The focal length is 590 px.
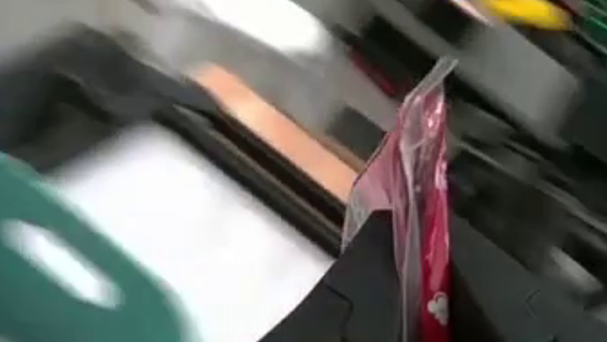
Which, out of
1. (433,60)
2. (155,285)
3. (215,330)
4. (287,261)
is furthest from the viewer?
(433,60)

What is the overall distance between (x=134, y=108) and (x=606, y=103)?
0.424 m

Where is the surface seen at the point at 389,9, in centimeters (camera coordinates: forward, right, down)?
(87.3, 13.3, -24.6)

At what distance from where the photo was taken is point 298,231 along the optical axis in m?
0.588

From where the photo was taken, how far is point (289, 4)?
5.391 ft

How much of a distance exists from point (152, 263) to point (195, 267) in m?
0.037

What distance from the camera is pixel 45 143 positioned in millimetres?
496

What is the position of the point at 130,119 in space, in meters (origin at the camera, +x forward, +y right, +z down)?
(0.553, -0.158, -0.048)

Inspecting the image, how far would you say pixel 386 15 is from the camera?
2.815 ft

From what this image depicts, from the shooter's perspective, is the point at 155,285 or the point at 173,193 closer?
the point at 155,285

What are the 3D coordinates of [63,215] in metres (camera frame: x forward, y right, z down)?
(0.313, -0.122, 0.022)

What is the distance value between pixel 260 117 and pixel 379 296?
628 millimetres

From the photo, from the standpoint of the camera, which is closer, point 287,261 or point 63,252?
point 63,252

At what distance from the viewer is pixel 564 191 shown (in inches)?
11.95

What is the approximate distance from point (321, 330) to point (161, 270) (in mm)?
419

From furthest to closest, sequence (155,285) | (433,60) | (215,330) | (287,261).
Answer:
1. (433,60)
2. (287,261)
3. (215,330)
4. (155,285)

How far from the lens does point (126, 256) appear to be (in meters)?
0.311

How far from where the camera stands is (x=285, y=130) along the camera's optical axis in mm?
705

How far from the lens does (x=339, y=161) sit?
2.454 ft

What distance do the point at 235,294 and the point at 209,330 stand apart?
45mm

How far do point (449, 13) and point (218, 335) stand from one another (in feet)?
2.104

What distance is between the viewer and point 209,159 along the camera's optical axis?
59.2 cm

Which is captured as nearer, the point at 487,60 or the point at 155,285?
the point at 155,285
